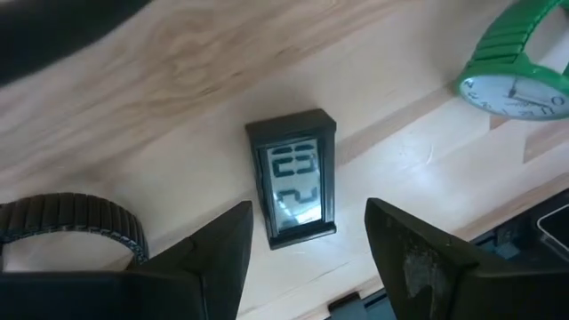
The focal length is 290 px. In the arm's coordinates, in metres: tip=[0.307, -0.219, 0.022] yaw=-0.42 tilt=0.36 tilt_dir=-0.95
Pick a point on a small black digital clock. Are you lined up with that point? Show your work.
Small black digital clock: pixel (293, 188)
Spot straight below the gripper: (293, 180)
Offset right in the picture ≈ 0.000 m
Offset up in the picture ≈ -0.004 m
Picture right, in the arm's axes = (cos(yaw), sin(yaw)) = (cos(-0.42), sin(-0.42)) = (0.913, -0.408)
Picture up, in the arm's axes = (-sin(yaw), cos(yaw)) = (0.408, 0.913)
Move = offset right * picture right + offset up * picture up = 0.000 * (0.913, -0.408) + (-0.004) * (0.408, 0.913) = (-0.002, -0.004) m
New position = tip + move = (0.307, -0.219) + (-0.002, -0.004) = (0.305, -0.223) m
Distance to move = sqrt((-0.002)^2 + (-0.004)^2) = 0.004 m
Lined up (within 0.02 m)? 0.004 < 0.02, so yes
